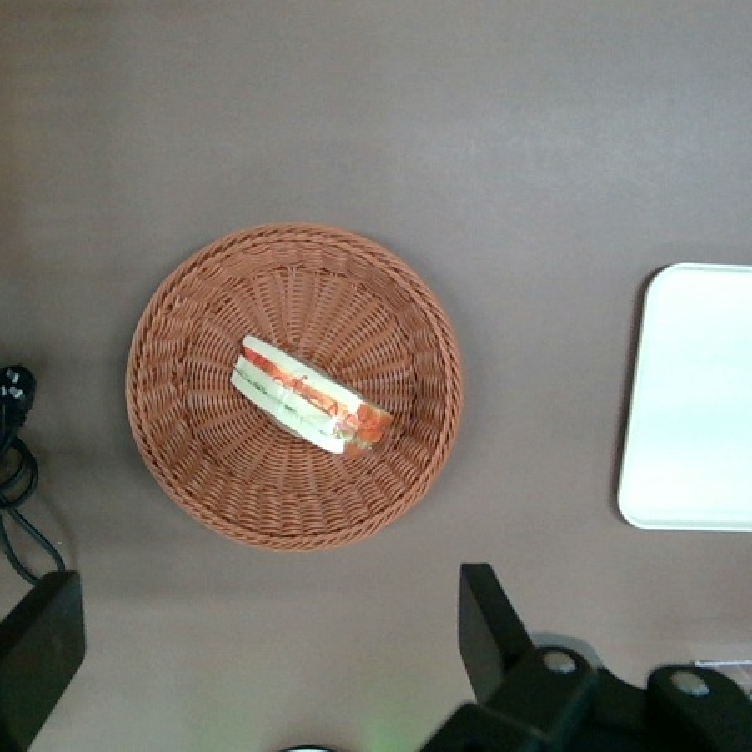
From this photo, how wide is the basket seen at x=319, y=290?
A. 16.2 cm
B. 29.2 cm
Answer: B. 29.2 cm
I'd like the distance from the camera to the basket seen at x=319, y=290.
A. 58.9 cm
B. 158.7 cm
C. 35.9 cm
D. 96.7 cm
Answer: A. 58.9 cm
